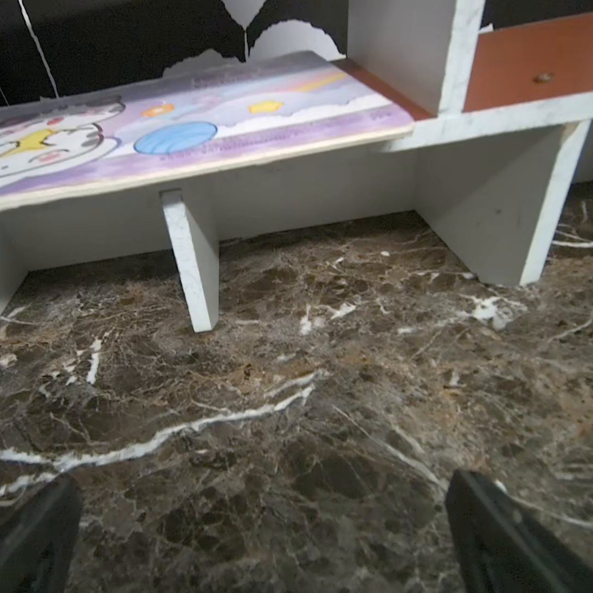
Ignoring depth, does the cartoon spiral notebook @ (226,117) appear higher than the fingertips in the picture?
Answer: yes
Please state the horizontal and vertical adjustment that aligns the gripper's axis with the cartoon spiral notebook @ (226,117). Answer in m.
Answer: 0.012 left, 0.078 up
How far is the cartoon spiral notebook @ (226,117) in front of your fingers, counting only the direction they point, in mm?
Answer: 134
